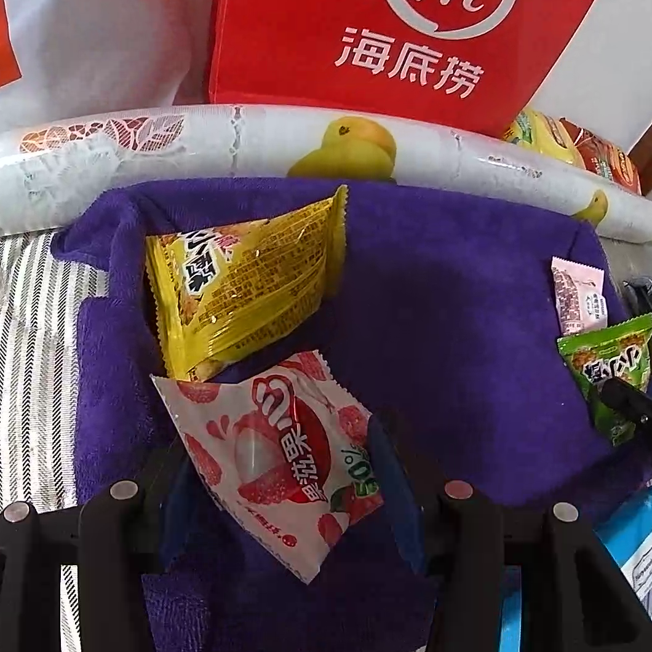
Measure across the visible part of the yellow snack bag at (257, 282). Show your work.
Actual size ≈ 4.8 cm
Edge pixels: (242, 223), (273, 343)
Size in pixels = √((273 − 242)² + (343 − 223)²) = 124 px
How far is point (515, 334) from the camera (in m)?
0.207
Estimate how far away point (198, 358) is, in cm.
13.4
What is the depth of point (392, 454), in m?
0.083
